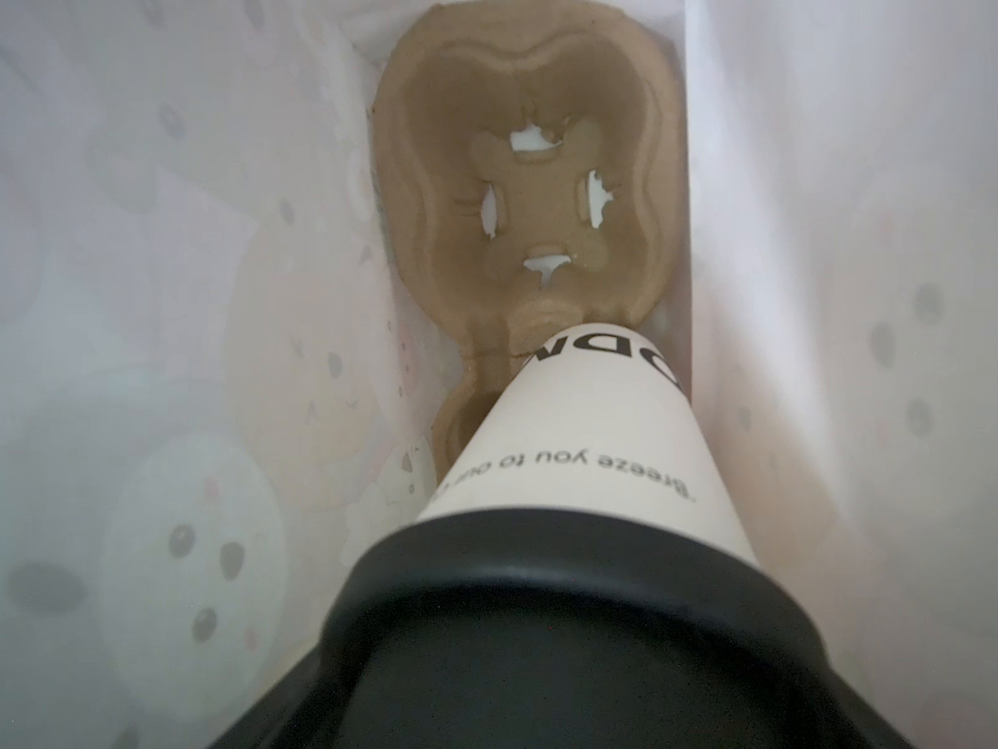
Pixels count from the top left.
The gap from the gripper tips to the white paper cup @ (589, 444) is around 4 centimeters.
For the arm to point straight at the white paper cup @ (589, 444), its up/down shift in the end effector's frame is 4 centimeters up.
